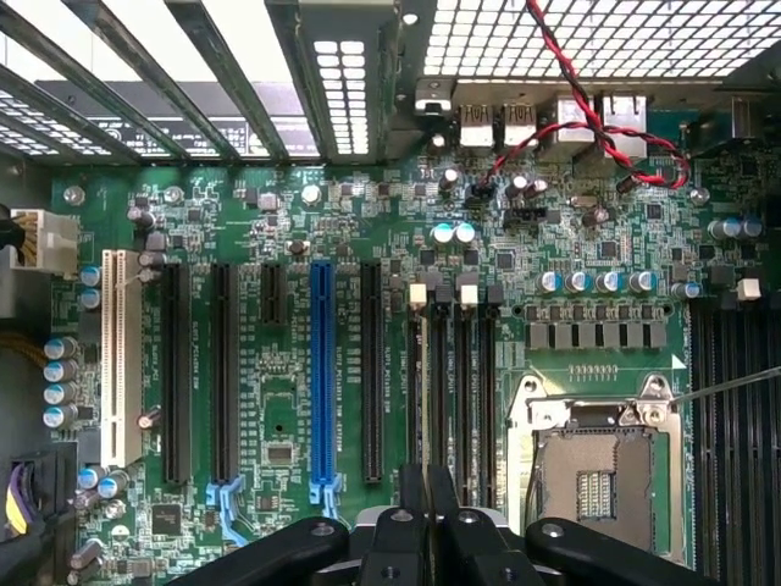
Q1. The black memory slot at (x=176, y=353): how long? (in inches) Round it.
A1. 4 inches

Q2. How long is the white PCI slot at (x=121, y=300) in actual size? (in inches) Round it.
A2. 3 inches

